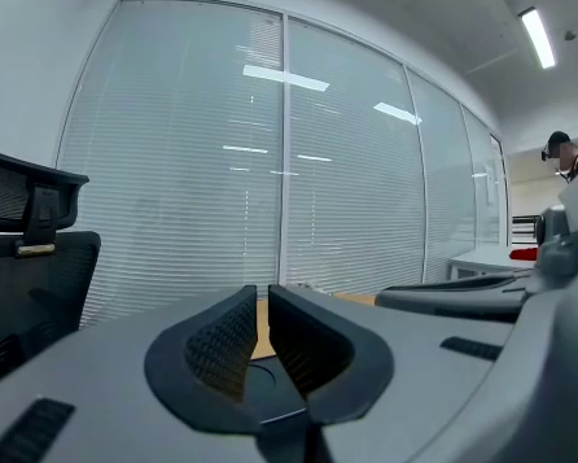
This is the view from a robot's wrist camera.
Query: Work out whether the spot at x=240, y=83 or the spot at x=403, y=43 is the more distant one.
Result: the spot at x=403, y=43
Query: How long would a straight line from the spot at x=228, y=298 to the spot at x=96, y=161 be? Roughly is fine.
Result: 94cm
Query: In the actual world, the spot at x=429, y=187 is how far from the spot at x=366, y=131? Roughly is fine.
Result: 70cm
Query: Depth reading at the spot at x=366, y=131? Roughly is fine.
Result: 104cm
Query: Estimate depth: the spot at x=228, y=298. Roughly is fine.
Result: 9cm
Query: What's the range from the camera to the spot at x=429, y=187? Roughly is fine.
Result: 131cm
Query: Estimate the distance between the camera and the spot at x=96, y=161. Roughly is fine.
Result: 55cm
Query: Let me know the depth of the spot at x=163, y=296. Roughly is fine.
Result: 72cm
